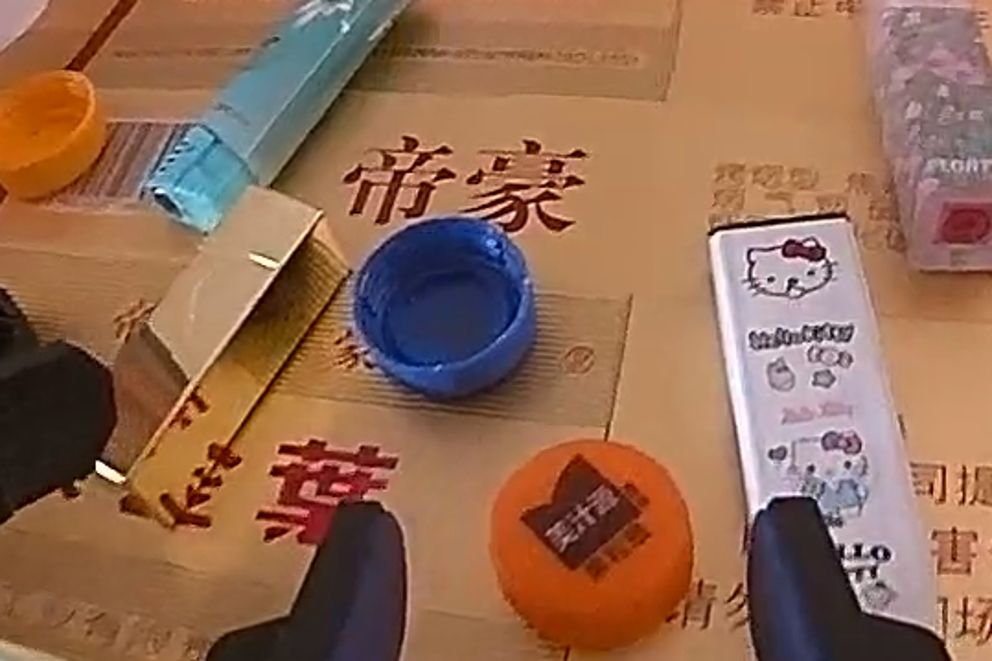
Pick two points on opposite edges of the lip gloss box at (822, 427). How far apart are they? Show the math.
Actual size ≈ 2.5 cm
Endpoints: (738, 448), (895, 410)
Size in the image = √((895 - 738)² + (448 - 410)²) = 162 px
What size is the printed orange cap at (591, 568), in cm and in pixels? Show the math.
Actual size ≈ 3.1 cm
Endpoints: (591, 439), (591, 649)
Size in the image = 649 - 439 = 210 px
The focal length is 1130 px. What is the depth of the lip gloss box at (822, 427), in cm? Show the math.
Distance = focal length · actual size / size in the image = 1130 · 2.5 / 162 = 17.4 cm
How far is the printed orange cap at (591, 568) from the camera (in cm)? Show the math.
Distance = focal length · actual size / size in the image = 1130 · 3.1 / 210 = 16.7 cm
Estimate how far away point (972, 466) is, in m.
0.172
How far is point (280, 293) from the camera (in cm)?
20.8
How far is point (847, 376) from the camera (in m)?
0.171
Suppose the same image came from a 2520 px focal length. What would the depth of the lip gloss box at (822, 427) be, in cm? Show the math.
Distance = focal length · actual size / size in the image = 2520 · 2.5 / 162 = 38.9 cm
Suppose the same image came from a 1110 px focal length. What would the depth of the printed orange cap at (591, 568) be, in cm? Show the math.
Distance = focal length · actual size / size in the image = 1110 · 3.1 / 210 = 16.4 cm
